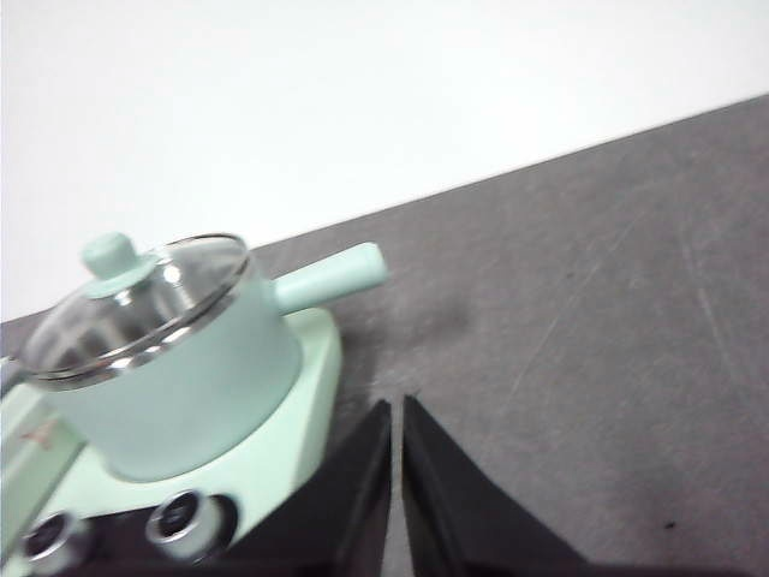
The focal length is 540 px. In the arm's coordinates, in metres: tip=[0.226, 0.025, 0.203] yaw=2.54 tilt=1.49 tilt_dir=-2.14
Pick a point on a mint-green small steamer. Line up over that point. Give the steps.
Mint-green small steamer: pixel (180, 385)
Where the gripper would land: below the picture
Offset right in the picture ≈ -0.156 m
Offset up in the picture ≈ 0.162 m
Picture right, in the arm's axes = (cos(yaw), sin(yaw)) = (cos(2.54), sin(2.54)) = (-0.824, 0.566)
Picture up, in the arm's axes = (-sin(yaw), cos(yaw)) = (-0.566, -0.824)
Move = offset right × picture right + offset up × picture up = -0.156 × (-0.824, 0.566) + 0.162 × (-0.566, -0.824) = (0.037, -0.222) m
Goal = tip + move = (0.226, 0.025) + (0.037, -0.222) = (0.263, -0.197) m
Distance to move = √(0.037² + (-0.222)²) = 0.225 m
Lined up before moving (within 0.02 m)? 0.225 ≥ 0.02, so no
